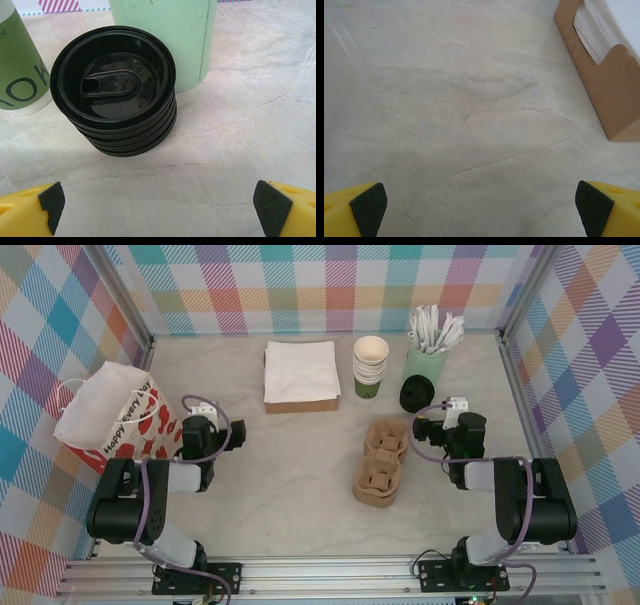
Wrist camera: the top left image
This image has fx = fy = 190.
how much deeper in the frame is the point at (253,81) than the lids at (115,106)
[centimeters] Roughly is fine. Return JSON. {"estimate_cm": 7}
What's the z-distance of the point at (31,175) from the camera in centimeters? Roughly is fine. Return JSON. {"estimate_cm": 18}
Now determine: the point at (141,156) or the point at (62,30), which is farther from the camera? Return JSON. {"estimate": "point at (62,30)"}
